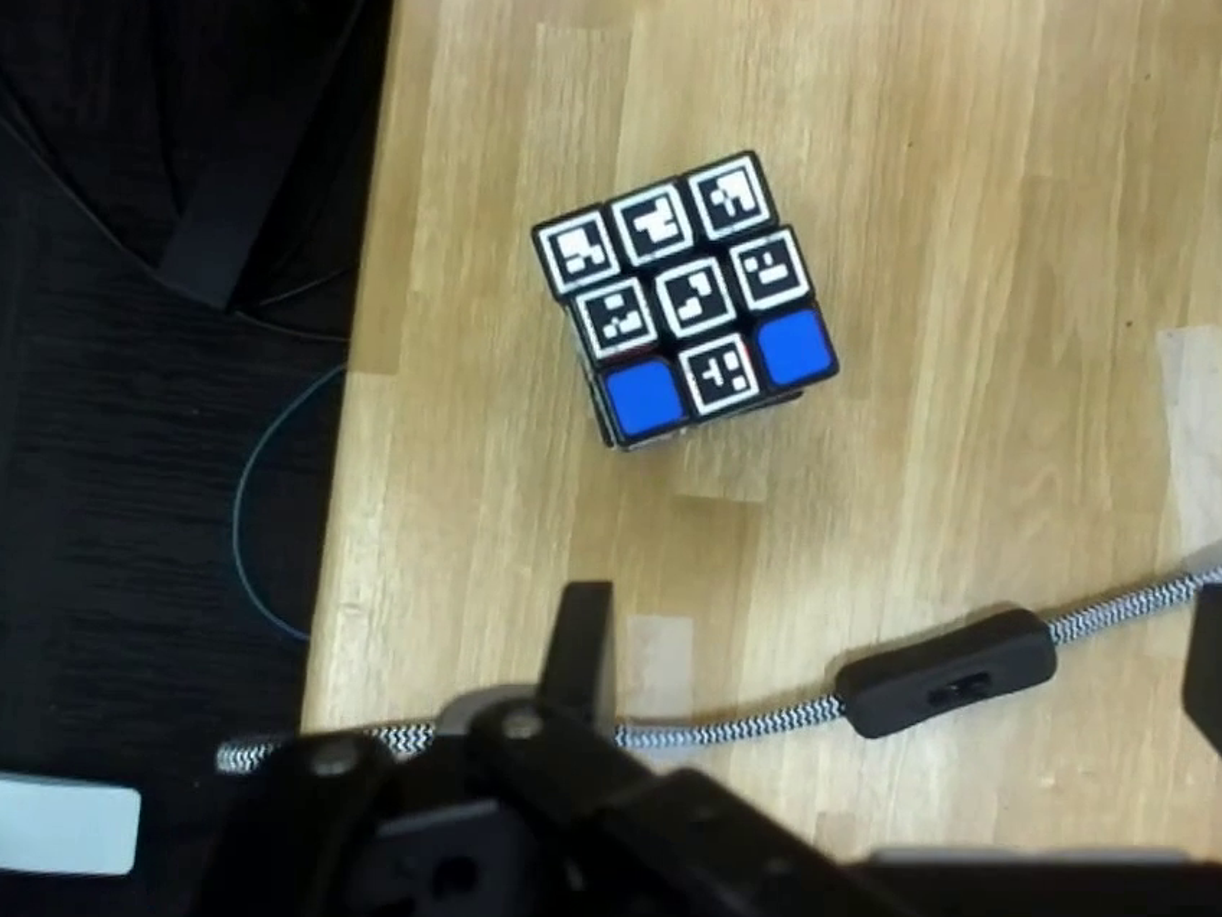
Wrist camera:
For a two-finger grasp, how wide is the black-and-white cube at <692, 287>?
1.6 centimetres.
